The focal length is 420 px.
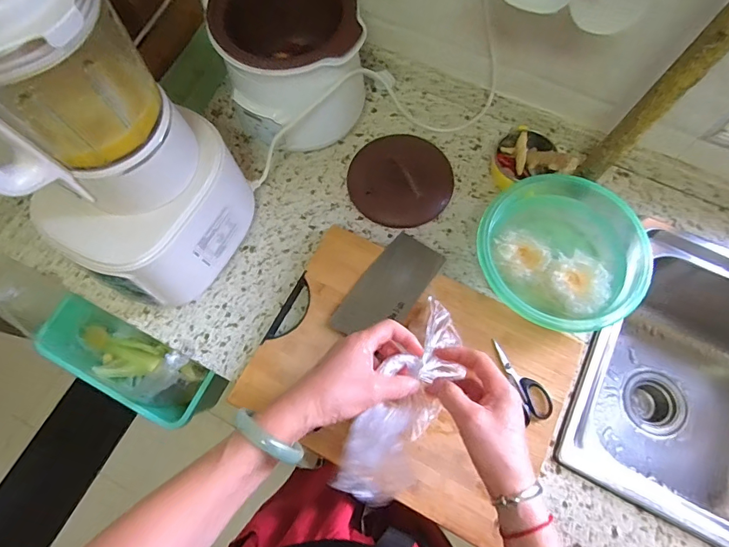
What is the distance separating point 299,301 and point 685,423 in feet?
2.346

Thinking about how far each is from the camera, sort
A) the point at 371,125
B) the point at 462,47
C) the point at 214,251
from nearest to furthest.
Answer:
1. the point at 214,251
2. the point at 462,47
3. the point at 371,125

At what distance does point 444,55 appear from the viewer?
2.243 ft

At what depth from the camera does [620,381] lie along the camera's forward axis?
77.6cm

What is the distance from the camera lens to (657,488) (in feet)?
2.337

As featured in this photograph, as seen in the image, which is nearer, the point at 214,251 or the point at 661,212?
the point at 214,251

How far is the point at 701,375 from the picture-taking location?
2.660 feet

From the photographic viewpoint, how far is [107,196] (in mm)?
485

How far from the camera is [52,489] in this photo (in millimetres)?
1281

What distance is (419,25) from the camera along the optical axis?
2.182 ft

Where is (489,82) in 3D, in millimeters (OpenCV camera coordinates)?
(197, -301, 667)

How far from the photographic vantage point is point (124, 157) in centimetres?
43.0

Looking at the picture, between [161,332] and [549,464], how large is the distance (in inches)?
22.29

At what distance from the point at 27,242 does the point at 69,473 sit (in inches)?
39.61

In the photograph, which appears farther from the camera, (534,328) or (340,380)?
(534,328)

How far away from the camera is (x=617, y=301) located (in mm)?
566

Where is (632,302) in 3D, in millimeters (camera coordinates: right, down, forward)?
(349, 38, 549)

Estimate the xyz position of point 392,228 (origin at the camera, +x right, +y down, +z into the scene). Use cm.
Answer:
(4.4, -7.2, 67.0)

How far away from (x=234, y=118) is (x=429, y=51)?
35.1cm

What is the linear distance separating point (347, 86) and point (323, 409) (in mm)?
466

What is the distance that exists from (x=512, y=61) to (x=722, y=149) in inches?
12.44

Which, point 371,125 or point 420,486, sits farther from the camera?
point 371,125

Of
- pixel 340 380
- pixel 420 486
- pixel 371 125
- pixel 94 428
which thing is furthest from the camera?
pixel 94 428
